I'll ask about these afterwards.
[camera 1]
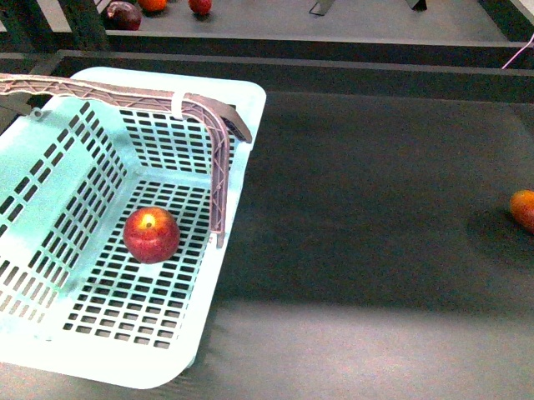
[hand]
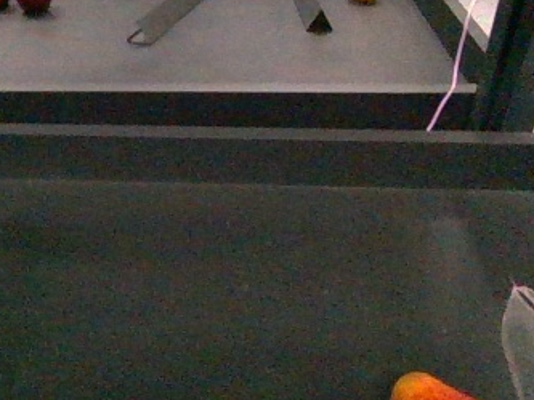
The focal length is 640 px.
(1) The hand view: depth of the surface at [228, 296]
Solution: 26.2 inches.
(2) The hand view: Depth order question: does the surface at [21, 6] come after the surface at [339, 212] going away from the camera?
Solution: Yes.
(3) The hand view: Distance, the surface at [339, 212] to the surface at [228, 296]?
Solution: 7.7 inches.
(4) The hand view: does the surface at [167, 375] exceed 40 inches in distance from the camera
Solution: No.
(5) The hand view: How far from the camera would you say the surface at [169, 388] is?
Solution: 22.5 inches.
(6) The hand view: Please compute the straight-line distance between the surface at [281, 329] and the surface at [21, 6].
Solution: 38.3 inches.
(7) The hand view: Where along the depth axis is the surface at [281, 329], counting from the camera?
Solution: 25.0 inches.
